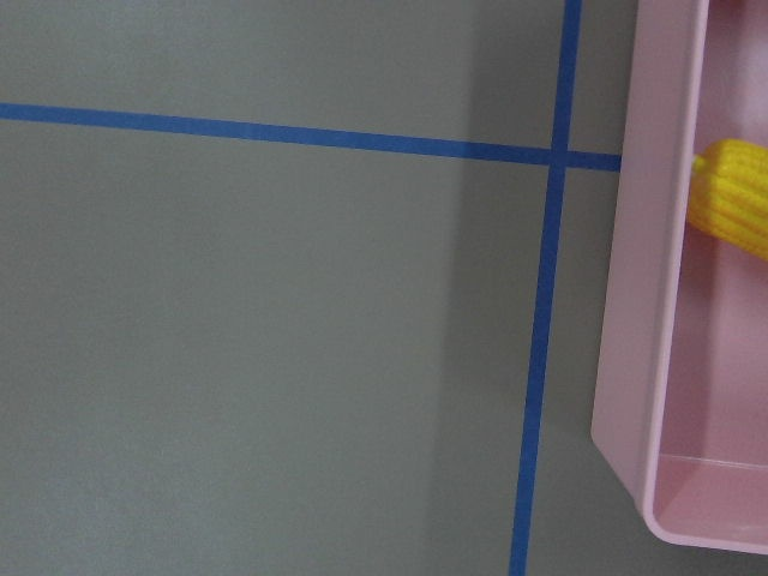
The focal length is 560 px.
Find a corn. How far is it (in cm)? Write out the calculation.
Location: (729, 179)
Edges: (727, 139), (727, 241)
Size in pixels = 241 - 139 = 102 px
Real size ≈ 5.3 cm
Depth = focal length * real size / size in pixels = 560 * 5.3 / 102 = 29.1 cm
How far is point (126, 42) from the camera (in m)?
0.339
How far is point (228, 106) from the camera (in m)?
0.337
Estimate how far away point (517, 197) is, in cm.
33.1
